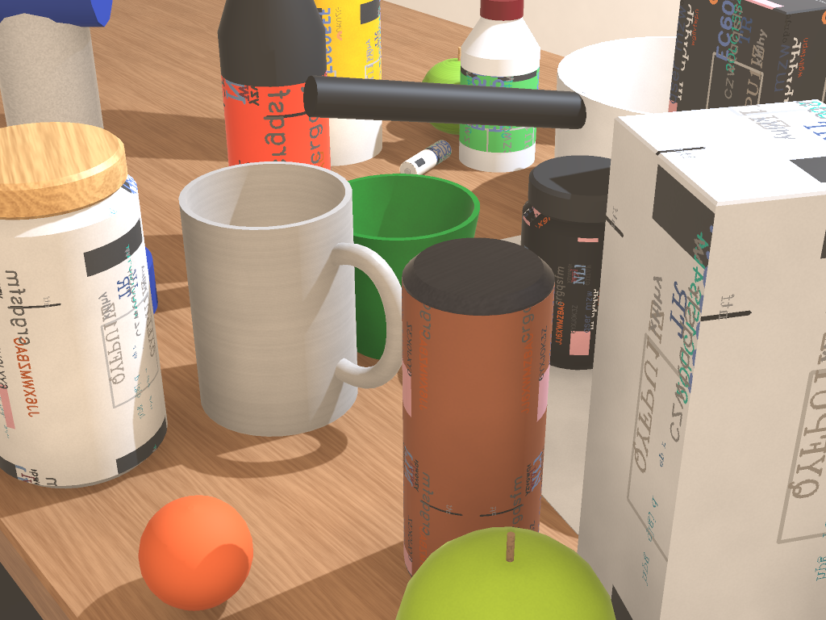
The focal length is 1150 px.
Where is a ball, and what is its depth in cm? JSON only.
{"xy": [195, 552], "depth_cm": 41.7}
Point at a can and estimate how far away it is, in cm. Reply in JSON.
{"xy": [473, 390], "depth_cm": 39.2}
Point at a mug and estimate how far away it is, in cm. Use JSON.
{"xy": [280, 297], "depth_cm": 50.5}
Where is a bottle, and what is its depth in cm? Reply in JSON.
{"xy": [499, 64], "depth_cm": 78.6}
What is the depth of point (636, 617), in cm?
39.2
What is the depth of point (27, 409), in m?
0.480
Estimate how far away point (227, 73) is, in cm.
63.9
